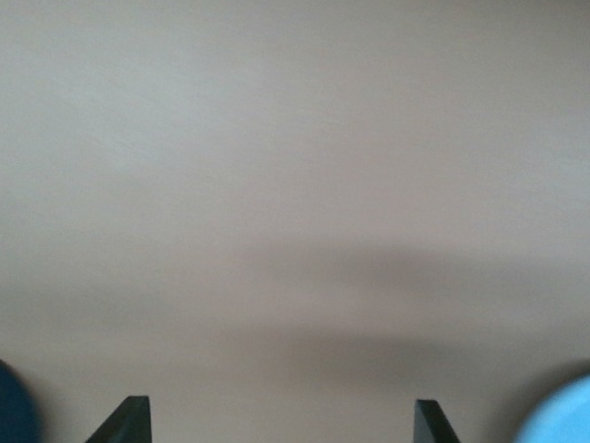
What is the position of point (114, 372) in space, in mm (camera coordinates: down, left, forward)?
(128, 152, 378)

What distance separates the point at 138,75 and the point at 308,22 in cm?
13.7

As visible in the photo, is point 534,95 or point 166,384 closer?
point 534,95

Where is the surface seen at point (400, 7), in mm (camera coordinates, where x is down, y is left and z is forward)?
(-162, -80, 343)

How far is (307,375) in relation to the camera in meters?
0.371

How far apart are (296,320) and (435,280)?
11.9 cm

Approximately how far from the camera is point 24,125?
0.364 m

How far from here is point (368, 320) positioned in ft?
1.199

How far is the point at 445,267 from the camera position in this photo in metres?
0.359

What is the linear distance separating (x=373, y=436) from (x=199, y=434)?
15.0 centimetres

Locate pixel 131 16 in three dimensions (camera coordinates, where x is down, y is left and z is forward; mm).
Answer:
(-155, 123, 352)

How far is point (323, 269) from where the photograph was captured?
0.363m

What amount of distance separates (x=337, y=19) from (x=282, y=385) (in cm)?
29.6

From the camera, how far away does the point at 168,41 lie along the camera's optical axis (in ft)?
1.157

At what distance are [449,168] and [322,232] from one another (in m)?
0.112

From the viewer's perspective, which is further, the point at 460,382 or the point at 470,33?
the point at 460,382

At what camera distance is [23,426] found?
36.3cm

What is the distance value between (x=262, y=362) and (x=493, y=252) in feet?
0.692

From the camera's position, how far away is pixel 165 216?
14.37 inches

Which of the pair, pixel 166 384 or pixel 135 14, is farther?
pixel 166 384

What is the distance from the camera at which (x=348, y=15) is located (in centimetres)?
34.5
